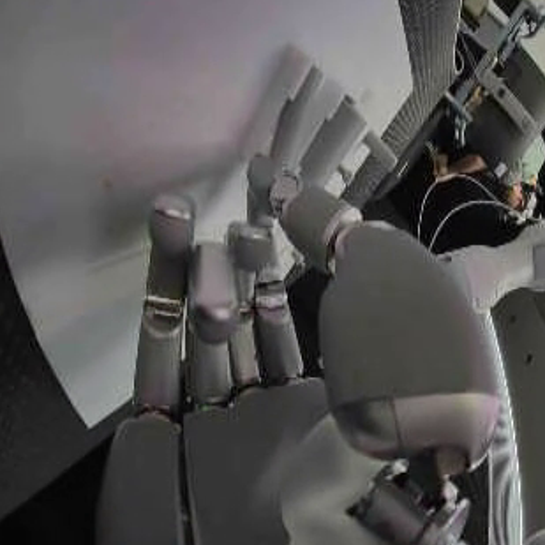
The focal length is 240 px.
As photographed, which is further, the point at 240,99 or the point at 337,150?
the point at 337,150

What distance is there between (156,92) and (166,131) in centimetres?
1.5

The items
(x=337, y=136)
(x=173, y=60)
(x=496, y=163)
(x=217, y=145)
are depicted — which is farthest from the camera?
(x=496, y=163)

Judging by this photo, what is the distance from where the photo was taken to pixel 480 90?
2.495ft

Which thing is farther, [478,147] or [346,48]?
[478,147]

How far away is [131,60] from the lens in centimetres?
5.2

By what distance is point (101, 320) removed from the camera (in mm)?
121

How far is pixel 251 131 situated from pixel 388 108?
22.4cm

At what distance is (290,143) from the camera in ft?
0.383

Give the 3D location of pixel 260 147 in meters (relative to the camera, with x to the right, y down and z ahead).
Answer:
(-0.007, -0.053, 0.119)

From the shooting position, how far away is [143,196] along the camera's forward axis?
3.67 inches

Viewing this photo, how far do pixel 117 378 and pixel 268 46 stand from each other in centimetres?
23.4

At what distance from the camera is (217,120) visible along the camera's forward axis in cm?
9.4

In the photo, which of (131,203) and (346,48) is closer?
(131,203)

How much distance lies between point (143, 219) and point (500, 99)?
4.573ft

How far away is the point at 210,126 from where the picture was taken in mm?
94

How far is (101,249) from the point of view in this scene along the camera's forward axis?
93mm

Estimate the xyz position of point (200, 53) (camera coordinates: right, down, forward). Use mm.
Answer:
(-27, -59, 66)

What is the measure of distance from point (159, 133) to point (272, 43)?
2.17 inches

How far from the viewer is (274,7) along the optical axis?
6.8 cm

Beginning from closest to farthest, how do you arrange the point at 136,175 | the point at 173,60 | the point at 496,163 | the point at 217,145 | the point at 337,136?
the point at 173,60, the point at 136,175, the point at 217,145, the point at 337,136, the point at 496,163

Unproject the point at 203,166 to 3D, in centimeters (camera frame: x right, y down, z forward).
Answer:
(-3.4, -4.1, 10.9)

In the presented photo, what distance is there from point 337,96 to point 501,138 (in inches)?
51.73
